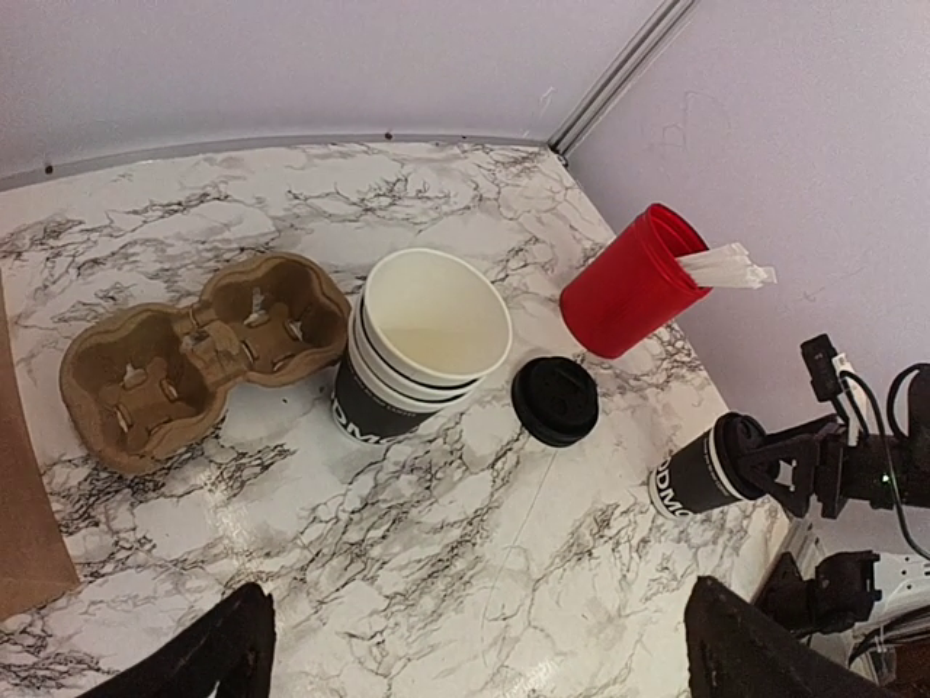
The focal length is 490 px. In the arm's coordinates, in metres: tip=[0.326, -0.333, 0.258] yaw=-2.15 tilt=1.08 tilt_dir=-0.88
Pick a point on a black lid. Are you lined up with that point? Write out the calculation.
Black lid: at (554, 393)
Spot straight below the gripper: (296, 621)
Gap right in the image ~ 0.201 m
Gap up in the image ~ 0.209 m
Image right, in the arm's axes = (cos(yaw), sin(yaw)) = (cos(-2.15), sin(-2.15)) = (-0.547, -0.837)
Image up, in the arm's axes = (-sin(yaw), cos(yaw)) = (0.837, -0.547)
Move = gap right * image right + gap up * image up = 0.201 * (-0.547, -0.837) + 0.209 * (0.837, -0.547) = (0.065, -0.283) m
Goal = tip + move = (0.326, -0.333) + (0.065, -0.283) = (0.391, -0.616) m
Distance to move = sqrt(0.065**2 + (-0.283)**2) = 0.290 m
Lined up (within 0.02 m)? 0.290 >= 0.02, so no
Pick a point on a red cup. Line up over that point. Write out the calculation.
Red cup: at (634, 287)
Spot straight below the gripper: (296, 621)
Gap right in the image ~ 0.259 m
Gap up in the image ~ 0.307 m
Image right, in the arm's axes = (cos(yaw), sin(yaw)) = (cos(-2.15), sin(-2.15)) = (-0.547, -0.837)
Image up, in the arm's axes = (-sin(yaw), cos(yaw)) = (0.837, -0.547)
Move = gap right * image right + gap up * image up = 0.259 * (-0.547, -0.837) + 0.307 * (0.837, -0.547) = (0.115, -0.385) m
Goal = tip + move = (0.326, -0.333) + (0.115, -0.385) = (0.441, -0.718) m
Distance to move = sqrt(0.115**2 + (-0.385)**2) = 0.402 m
Already lined up (within 0.02 m)? 0.402 >= 0.02, so no
